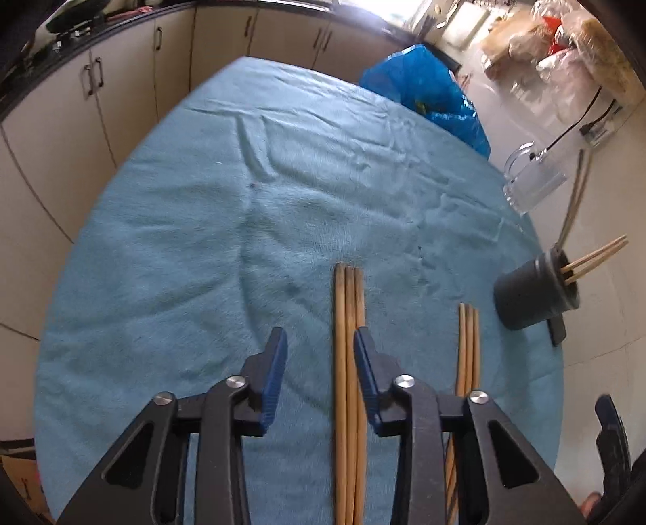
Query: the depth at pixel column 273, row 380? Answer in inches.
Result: 3.3
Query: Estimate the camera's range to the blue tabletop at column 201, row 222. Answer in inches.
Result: 6.8
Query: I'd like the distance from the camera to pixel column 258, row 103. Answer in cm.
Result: 25.9
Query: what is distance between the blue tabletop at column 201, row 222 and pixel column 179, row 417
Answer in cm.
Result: 14.6
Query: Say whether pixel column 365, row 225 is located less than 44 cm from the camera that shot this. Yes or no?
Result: yes
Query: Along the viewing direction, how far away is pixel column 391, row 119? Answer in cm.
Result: 34.8
